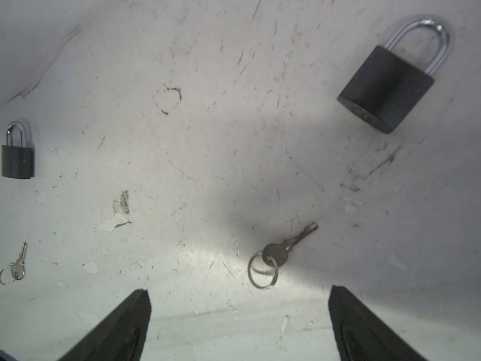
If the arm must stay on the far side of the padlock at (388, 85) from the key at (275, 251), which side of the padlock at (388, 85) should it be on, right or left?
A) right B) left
A) right
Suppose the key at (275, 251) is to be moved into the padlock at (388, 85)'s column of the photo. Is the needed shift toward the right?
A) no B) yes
B) yes
